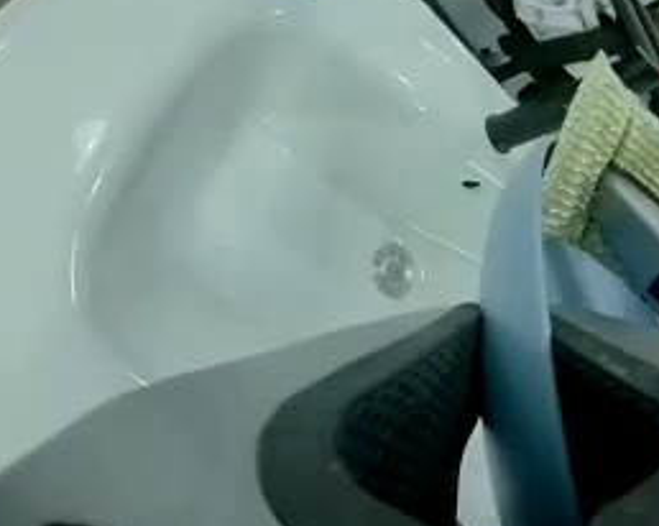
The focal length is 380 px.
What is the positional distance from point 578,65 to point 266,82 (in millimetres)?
635

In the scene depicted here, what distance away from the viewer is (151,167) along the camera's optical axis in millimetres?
214

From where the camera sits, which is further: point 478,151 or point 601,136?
point 478,151

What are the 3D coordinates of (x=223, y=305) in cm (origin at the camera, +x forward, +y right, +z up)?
(31.8, -7.9, -3.2)

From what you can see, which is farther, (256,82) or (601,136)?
(256,82)

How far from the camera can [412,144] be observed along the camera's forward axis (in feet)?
1.092

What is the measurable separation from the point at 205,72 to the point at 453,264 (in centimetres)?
31.4

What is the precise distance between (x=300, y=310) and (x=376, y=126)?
0.552 feet

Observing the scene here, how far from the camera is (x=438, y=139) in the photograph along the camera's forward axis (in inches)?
13.13

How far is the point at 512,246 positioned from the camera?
4.09 inches

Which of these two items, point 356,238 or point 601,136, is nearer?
point 601,136

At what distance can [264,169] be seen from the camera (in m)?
0.306

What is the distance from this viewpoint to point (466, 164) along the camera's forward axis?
35.2 centimetres

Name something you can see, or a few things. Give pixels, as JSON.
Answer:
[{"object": "plate", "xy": [512, 317]}]

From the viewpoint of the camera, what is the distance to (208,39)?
0.214 meters

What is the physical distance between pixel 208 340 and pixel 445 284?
245 mm

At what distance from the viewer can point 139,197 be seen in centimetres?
21.6

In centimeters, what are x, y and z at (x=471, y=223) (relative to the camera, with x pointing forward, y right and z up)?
(40.0, 14.7, 3.7)
